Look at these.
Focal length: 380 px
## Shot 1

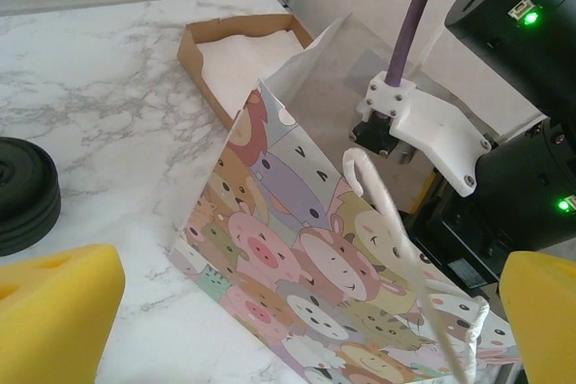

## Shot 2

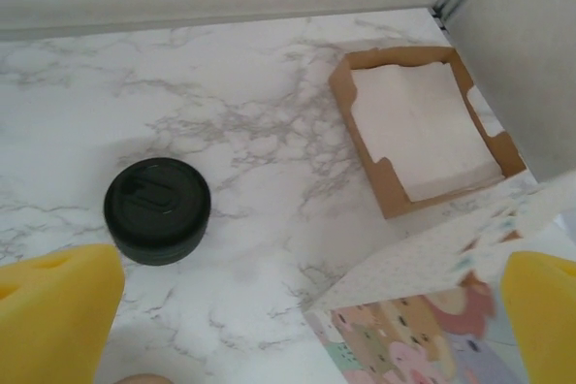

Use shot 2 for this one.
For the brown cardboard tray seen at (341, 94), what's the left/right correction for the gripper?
right: 34 mm
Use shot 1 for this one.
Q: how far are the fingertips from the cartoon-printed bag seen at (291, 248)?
about 146 mm
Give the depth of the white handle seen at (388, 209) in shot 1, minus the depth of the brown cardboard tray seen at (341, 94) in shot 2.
-322 mm
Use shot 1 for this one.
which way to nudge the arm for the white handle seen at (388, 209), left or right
right
